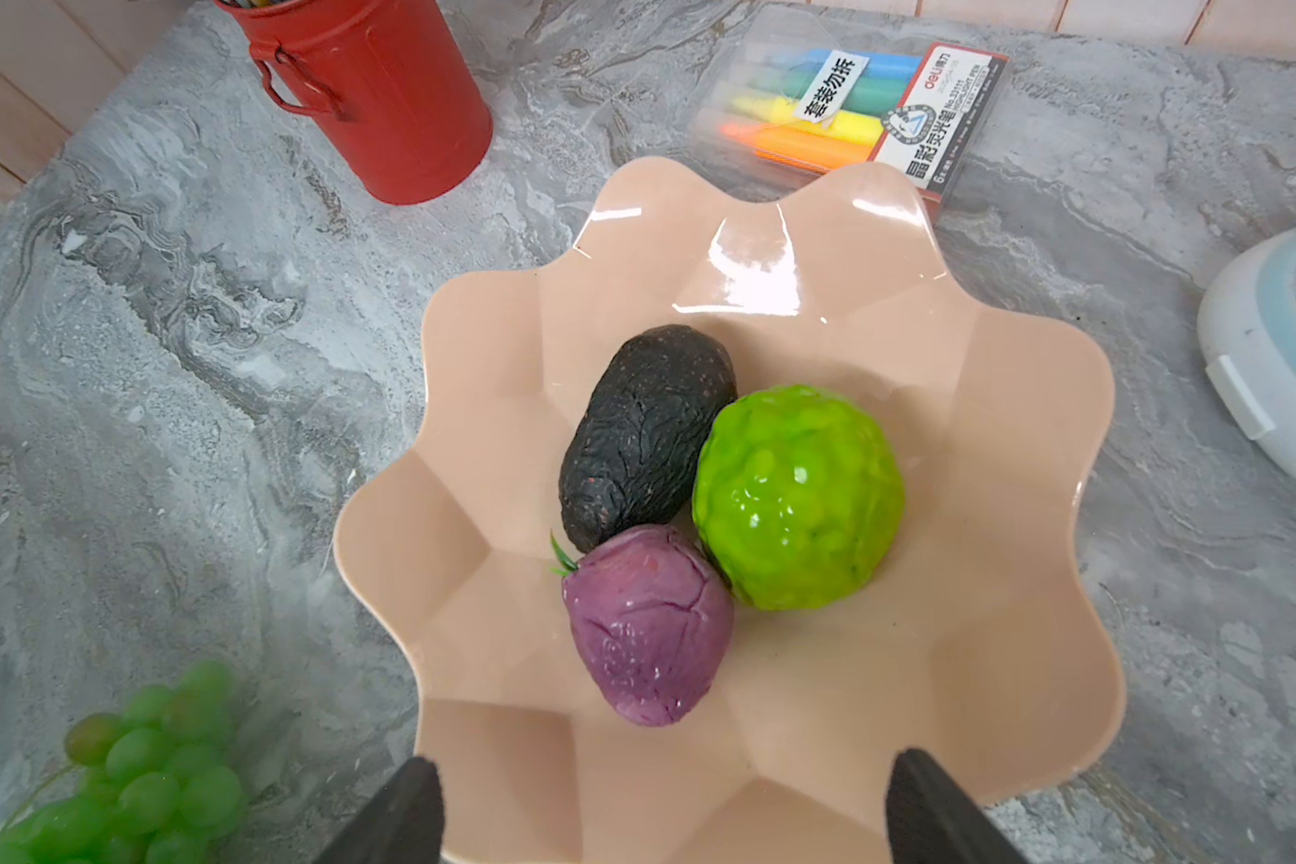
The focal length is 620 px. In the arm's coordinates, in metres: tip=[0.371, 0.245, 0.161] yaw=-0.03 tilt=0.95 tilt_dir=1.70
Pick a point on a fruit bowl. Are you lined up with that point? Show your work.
Fruit bowl: at (727, 808)
Going straight down, the gripper lands at: (727, 775)
Error right in the picture ≈ -0.001 m
Error up in the picture ≈ -0.009 m
Picture right, in the arm's axes = (cos(yaw), sin(yaw)) = (cos(-0.03), sin(-0.03)) = (1.000, -0.030)
Picture up, in the arm's axes = (-sin(yaw), cos(yaw)) = (0.030, 1.000)
Move = error right × picture right + error up × picture up = -0.001 × (1.000, -0.030) + (-0.009) × (0.030, 1.000) = (-0.001, -0.009) m
New position = tip + move = (0.371, 0.245) + (-0.001, -0.009) = (0.370, 0.236) m
Distance to move = √((-0.001)² + (-0.009)²) = 0.009 m
Lined up (within 0.02 m)? 0.009 < 0.02, so yes
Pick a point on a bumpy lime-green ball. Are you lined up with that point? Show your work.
Bumpy lime-green ball: at (800, 492)
Going straight down, the gripper lands at: (727, 775)
Error right in the picture ≈ 0.029 m
Error up in the picture ≈ 0.069 m
Picture right, in the arm's axes = (cos(yaw), sin(yaw)) = (cos(-0.03), sin(-0.03)) = (1.000, -0.030)
Picture up, in the arm's axes = (-sin(yaw), cos(yaw)) = (0.030, 1.000)
Move = error right × picture right + error up × picture up = 0.029 × (1.000, -0.030) + 0.069 × (0.030, 1.000) = (0.031, 0.068) m
New position = tip + move = (0.371, 0.245) + (0.031, 0.068) = (0.402, 0.313) m
Distance to move = √(0.031² + 0.068²) = 0.075 m
Lined up (within 0.02 m)? 0.075 ≥ 0.02, so no
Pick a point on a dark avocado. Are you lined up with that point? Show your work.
Dark avocado: at (665, 386)
Going straight down, the gripper lands at: (727, 775)
Error right in the picture ≈ -0.013 m
Error up in the picture ≈ 0.117 m
Picture right, in the arm's axes = (cos(yaw), sin(yaw)) = (cos(-0.03), sin(-0.03)) = (1.000, -0.030)
Picture up, in the arm's axes = (-sin(yaw), cos(yaw)) = (0.030, 1.000)
Move = error right × picture right + error up × picture up = -0.013 × (1.000, -0.030) + 0.117 × (0.030, 1.000) = (-0.009, 0.117) m
New position = tip + move = (0.371, 0.245) + (-0.009, 0.117) = (0.362, 0.362) m
Distance to move = √((-0.009)² + 0.117²) = 0.117 m
Lined up (within 0.02 m)? 0.117 ≥ 0.02, so no
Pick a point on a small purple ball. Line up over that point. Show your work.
Small purple ball: at (647, 599)
Going straight down, the gripper lands at: (727, 775)
Error right in the picture ≈ -0.018 m
Error up in the picture ≈ 0.044 m
Picture right, in the arm's axes = (cos(yaw), sin(yaw)) = (cos(-0.03), sin(-0.03)) = (1.000, -0.030)
Picture up, in the arm's axes = (-sin(yaw), cos(yaw)) = (0.030, 1.000)
Move = error right × picture right + error up × picture up = -0.018 × (1.000, -0.030) + 0.044 × (0.030, 1.000) = (-0.017, 0.045) m
New position = tip + move = (0.371, 0.245) + (-0.017, 0.045) = (0.354, 0.290) m
Distance to move = √((-0.017)² + 0.045²) = 0.048 m
Lined up to begin with (within 0.02 m)? 0.048 ≥ 0.02, so no
